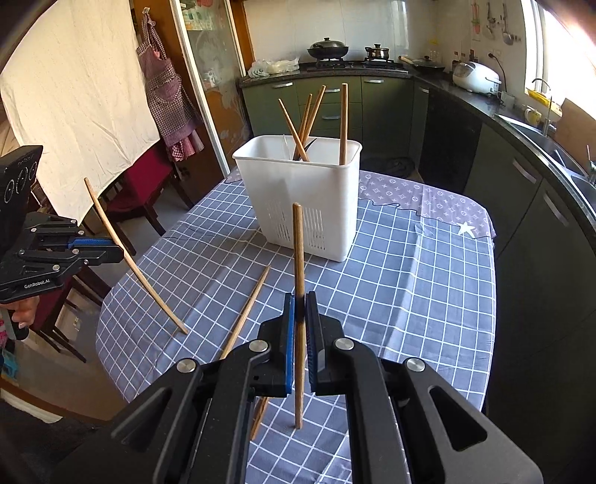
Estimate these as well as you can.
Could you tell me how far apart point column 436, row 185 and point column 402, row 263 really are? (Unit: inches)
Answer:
Around 49.0 in, point to point.
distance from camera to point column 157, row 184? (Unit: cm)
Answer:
Its depth is about 122.9 cm.
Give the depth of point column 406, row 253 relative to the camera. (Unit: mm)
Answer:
About 311 mm from the camera.
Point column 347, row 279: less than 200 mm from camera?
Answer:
No.
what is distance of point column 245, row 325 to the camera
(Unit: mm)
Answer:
It's roughly 278 mm from the lens.
